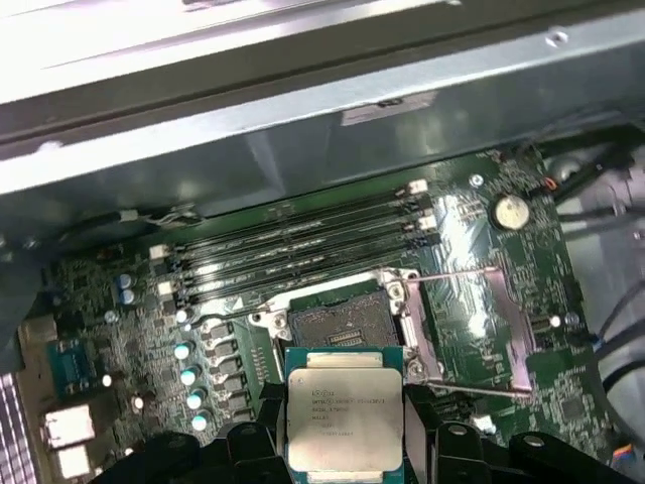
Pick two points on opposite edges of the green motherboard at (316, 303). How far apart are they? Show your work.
Physical size: about 31.1 cm
Opposite edges: (53, 302), (580, 305)
Size in the image = sqrt((580 - 53)^2 + (305 - 302)^2) = 527 px
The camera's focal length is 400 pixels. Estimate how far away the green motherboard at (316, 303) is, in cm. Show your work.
Distance = focal length * physical size / size in the image = 400 * 31.1 / 527 = 23.6 cm
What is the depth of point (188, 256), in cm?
23.1
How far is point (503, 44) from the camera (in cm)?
8.9
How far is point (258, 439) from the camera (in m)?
0.108
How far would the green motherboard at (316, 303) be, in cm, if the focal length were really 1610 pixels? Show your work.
Distance = focal length * physical size / size in the image = 1610 * 31.1 / 527 = 95.0 cm
